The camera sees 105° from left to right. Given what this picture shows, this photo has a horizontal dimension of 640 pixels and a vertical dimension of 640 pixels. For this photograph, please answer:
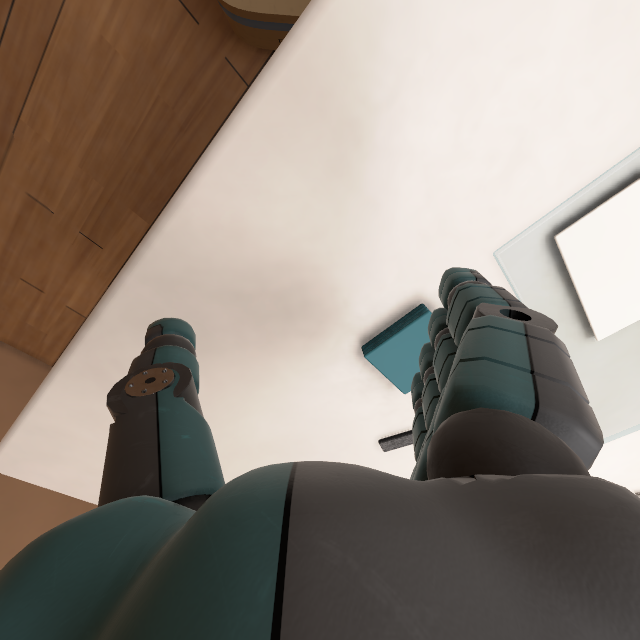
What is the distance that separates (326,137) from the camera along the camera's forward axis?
0.724 feet

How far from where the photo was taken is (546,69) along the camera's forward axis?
0.663 ft

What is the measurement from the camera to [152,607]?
0.070 feet

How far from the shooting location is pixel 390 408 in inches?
15.89

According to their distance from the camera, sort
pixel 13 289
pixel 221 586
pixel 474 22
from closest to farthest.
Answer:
pixel 221 586
pixel 474 22
pixel 13 289

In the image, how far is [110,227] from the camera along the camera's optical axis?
3.105ft

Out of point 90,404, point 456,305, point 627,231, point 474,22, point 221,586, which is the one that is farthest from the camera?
point 90,404

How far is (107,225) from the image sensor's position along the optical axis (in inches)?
37.10

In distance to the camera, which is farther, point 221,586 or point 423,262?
point 423,262

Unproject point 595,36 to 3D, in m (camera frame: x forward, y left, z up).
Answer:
(0.193, -0.220, 0.226)

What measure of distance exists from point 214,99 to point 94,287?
2.992 feet

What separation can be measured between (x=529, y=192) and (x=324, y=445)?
1.521 ft

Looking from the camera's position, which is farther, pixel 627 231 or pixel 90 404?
pixel 90 404

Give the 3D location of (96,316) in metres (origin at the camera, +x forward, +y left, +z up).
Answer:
(0.306, 0.282, 0.004)

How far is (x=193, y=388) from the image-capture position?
0.366 ft

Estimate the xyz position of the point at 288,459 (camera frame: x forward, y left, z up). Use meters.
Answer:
(0.467, 0.061, -0.270)

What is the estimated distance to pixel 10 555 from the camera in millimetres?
863

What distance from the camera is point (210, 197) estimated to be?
24.2cm

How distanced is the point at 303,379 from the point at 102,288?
3.913 feet

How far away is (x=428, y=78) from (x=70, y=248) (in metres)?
1.353

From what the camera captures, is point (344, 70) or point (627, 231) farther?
point (627, 231)

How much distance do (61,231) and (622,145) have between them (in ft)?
4.912

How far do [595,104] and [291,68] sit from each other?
0.268 metres
